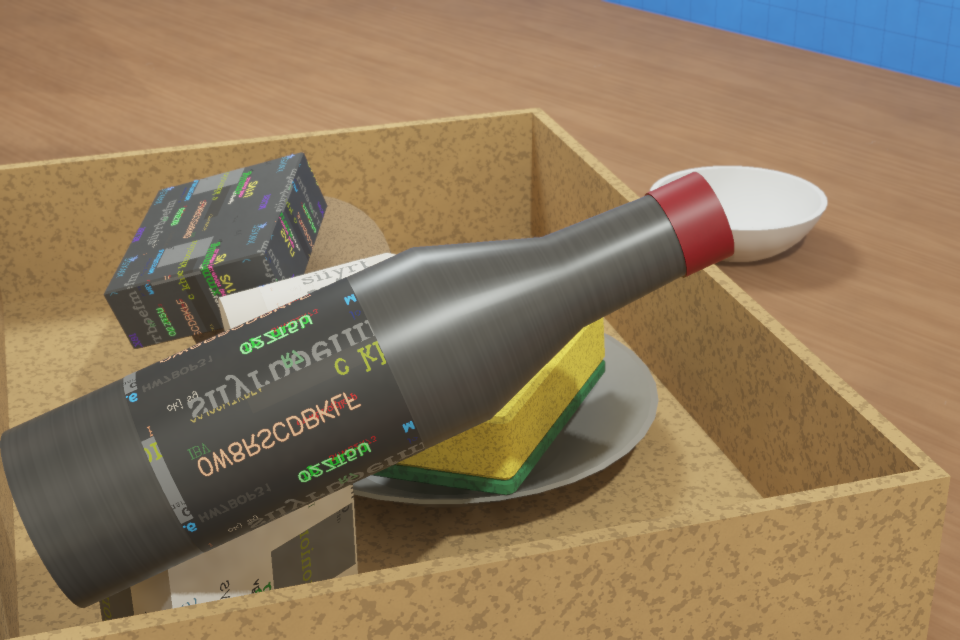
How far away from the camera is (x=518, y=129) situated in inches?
32.18

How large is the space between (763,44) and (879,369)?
1.834 feet

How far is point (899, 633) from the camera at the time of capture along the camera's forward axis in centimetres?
50.1

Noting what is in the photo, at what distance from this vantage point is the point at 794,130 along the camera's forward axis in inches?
39.90

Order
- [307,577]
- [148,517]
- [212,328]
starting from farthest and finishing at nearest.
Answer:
1. [212,328]
2. [307,577]
3. [148,517]

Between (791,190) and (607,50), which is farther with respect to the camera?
(607,50)

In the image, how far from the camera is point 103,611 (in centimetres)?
51.1

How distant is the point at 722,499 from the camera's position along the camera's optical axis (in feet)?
1.97

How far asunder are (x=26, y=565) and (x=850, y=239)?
0.49m

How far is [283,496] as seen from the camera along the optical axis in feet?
1.48

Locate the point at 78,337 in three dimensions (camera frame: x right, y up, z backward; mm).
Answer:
(-197, -9, -736)

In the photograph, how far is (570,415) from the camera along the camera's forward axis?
61.0cm

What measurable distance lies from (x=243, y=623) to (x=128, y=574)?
1.93 inches

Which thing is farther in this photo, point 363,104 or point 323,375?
point 363,104

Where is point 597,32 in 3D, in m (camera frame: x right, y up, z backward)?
(0.097, 0.238, -1.243)

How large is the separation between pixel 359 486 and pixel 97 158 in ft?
0.87

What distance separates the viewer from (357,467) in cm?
45.7

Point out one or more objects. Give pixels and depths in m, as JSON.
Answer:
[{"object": "box", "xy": [215, 247], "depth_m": 0.604}]
